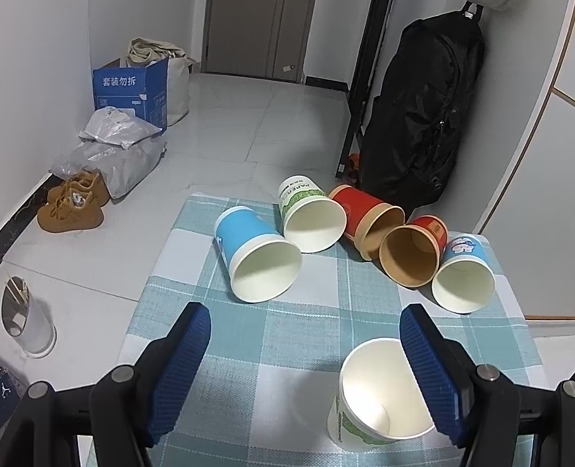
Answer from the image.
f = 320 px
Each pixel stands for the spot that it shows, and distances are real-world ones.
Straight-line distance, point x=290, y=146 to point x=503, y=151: 47.8 inches.
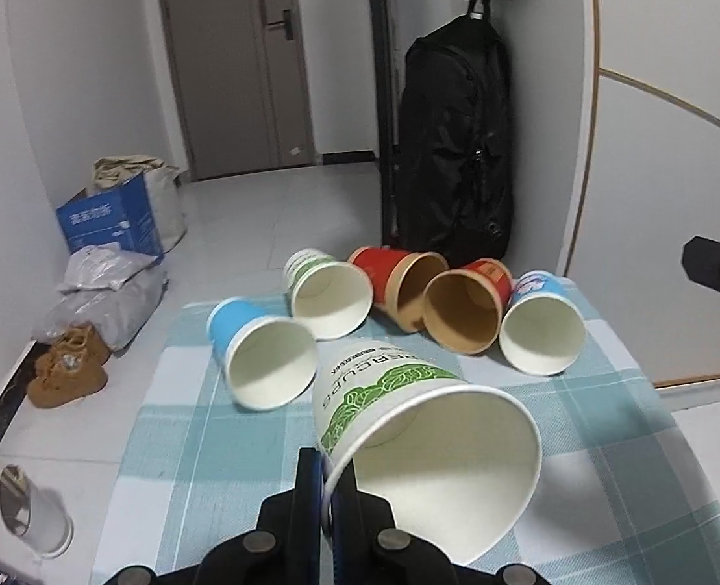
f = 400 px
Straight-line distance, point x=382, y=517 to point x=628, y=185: 22.1 inches.
